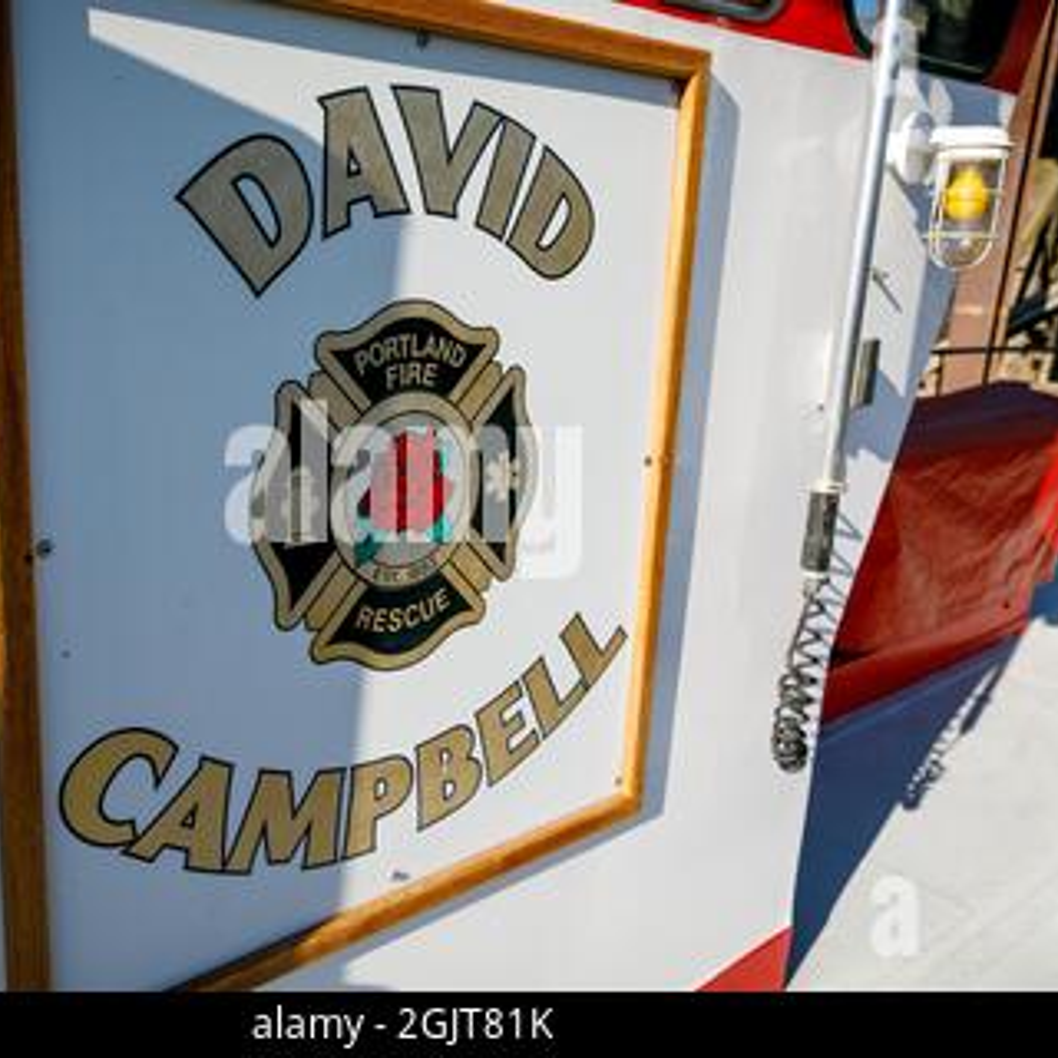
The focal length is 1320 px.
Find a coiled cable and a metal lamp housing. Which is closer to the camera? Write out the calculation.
Coiled cable: pixel (805, 676), depth ≈ 200.5 cm
Metal lamp housing: pixel (967, 193), depth ≈ 180.0 cm
Depths: 180.0 < 200.5
Closer to the camera: metal lamp housing
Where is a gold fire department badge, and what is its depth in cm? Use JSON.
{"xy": [395, 487], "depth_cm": 145.1}
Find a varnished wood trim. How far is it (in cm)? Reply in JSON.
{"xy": [662, 418], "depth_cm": 168.8}
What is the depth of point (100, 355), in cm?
124.1
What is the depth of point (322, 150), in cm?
133.0
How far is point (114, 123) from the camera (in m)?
1.209
